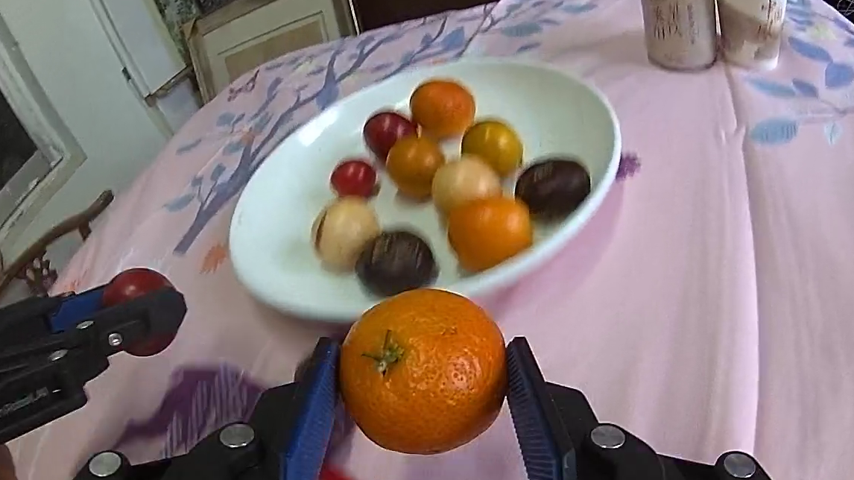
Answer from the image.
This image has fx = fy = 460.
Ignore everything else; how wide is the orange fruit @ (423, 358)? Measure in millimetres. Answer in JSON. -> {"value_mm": 41}
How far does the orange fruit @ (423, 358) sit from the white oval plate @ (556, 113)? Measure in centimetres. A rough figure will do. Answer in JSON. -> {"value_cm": 24}
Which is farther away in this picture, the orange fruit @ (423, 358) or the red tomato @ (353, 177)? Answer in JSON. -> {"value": "red tomato"}
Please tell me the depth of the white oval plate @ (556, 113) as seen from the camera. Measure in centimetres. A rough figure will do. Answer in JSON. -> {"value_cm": 30}
